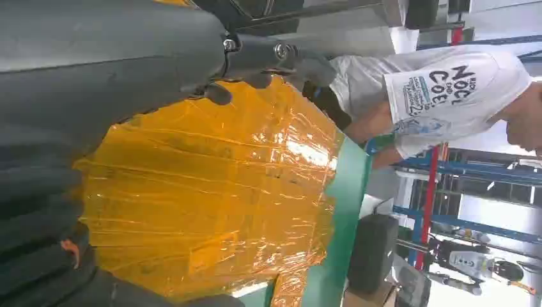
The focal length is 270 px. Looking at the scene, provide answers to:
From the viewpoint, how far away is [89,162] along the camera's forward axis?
0.210 metres

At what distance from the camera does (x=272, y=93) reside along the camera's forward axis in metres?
0.398

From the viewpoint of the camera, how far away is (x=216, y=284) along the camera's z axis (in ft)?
1.139

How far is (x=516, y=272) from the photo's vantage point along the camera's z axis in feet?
8.626

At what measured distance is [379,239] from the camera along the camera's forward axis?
0.856 meters

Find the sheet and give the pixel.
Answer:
(211, 192)

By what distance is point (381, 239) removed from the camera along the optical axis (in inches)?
33.66

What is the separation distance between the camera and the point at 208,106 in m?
0.299
